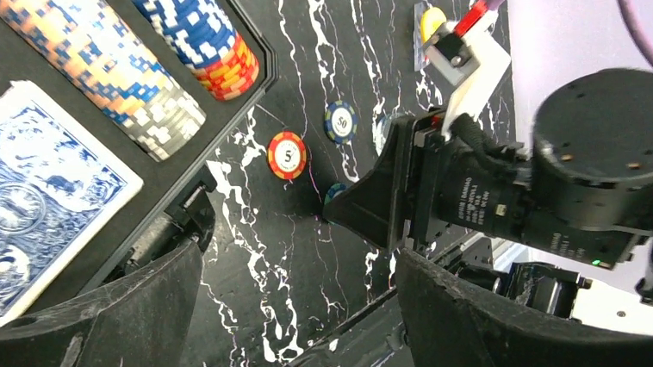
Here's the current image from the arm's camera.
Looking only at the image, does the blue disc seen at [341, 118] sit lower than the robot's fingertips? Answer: No.
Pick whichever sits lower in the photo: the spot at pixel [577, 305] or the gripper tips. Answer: The spot at pixel [577, 305].
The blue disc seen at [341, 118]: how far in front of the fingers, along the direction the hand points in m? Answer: 0.211 meters.
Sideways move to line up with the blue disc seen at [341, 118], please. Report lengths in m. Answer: Right by 0.041 meters.
